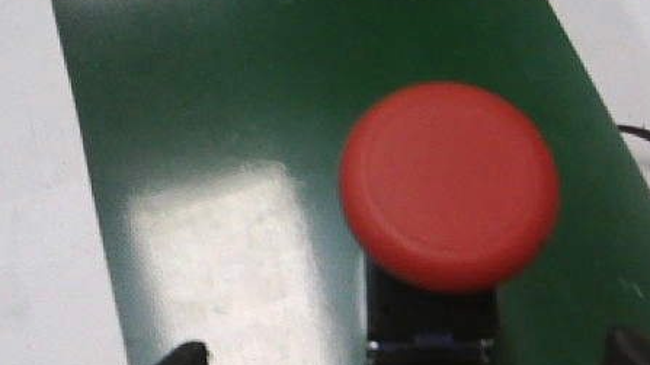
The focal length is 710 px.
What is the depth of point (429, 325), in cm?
15.9
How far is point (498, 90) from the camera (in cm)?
21.7
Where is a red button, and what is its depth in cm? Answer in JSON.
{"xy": [447, 173], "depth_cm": 12.1}
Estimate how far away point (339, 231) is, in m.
0.195
